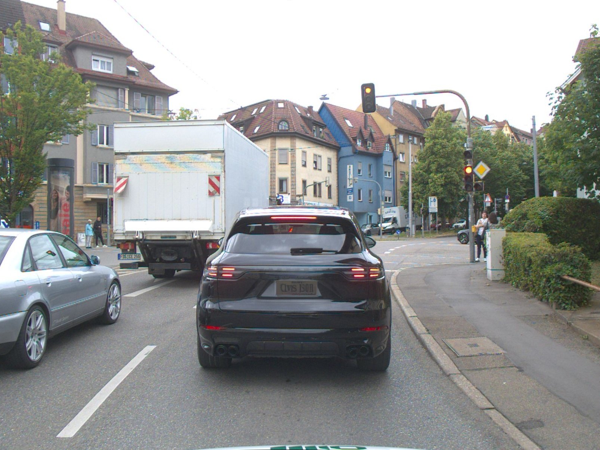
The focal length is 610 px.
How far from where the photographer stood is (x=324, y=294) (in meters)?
5.57

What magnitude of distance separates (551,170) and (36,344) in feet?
48.4

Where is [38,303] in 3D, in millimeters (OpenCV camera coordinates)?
(-2689, 776, 6181)

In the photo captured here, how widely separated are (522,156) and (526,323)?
238 feet

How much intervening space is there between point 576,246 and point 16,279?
7755 millimetres

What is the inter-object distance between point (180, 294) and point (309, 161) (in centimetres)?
6066

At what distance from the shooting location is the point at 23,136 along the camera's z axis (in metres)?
28.2

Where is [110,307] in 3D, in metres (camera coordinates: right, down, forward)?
(-2.73, 1.13, 8.70)

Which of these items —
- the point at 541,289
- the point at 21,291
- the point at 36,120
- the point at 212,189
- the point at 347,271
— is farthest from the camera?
the point at 36,120

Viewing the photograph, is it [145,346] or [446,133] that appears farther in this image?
[446,133]

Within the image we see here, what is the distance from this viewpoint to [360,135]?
261 ft

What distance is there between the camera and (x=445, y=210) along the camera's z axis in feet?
218

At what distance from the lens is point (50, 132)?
28999 mm

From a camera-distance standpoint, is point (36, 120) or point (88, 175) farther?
point (88, 175)

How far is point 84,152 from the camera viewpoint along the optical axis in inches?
2067

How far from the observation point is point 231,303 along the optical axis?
18.9 ft

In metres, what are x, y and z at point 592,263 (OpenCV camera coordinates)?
(4.38, 0.54, 9.17)

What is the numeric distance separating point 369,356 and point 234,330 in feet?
4.18

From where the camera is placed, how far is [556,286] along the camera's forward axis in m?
8.94

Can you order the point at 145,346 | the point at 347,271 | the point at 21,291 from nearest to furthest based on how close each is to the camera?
the point at 347,271
the point at 21,291
the point at 145,346

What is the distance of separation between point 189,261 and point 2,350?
9.92m

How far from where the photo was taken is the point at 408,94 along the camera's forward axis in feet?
71.7
